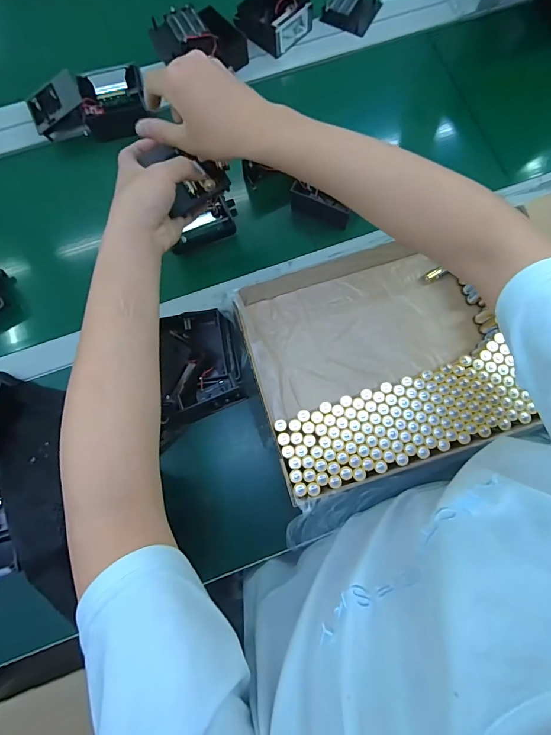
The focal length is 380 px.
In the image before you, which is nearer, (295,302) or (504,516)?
(504,516)

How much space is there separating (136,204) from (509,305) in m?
0.339

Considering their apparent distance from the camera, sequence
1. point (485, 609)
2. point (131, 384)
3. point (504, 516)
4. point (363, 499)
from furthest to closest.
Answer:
point (363, 499), point (131, 384), point (504, 516), point (485, 609)

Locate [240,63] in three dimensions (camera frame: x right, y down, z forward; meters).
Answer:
(-0.052, -0.466, 0.566)

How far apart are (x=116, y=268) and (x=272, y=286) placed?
19.8 centimetres

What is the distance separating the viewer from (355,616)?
25.1cm

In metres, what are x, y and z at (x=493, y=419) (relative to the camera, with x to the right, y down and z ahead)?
(0.241, 0.057, 0.407)

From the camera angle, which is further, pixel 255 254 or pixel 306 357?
pixel 255 254

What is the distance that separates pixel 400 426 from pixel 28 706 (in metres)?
0.505

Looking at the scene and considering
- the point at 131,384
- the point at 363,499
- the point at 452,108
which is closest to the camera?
the point at 131,384

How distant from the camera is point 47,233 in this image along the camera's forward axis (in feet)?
3.534

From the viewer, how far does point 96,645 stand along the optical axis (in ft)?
0.812

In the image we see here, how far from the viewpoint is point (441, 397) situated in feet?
1.357

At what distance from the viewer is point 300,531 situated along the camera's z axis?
43.6 centimetres

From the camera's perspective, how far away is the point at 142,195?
1.178 feet

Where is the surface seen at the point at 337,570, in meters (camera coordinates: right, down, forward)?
(0.051, 0.163, 0.308)

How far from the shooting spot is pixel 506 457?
30.6cm

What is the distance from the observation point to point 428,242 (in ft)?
1.098

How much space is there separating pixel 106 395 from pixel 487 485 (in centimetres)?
30.3

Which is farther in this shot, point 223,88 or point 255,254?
point 255,254

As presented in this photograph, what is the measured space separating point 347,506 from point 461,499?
0.195 meters

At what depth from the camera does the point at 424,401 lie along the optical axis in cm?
41.4

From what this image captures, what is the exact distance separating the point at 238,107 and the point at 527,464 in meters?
0.393
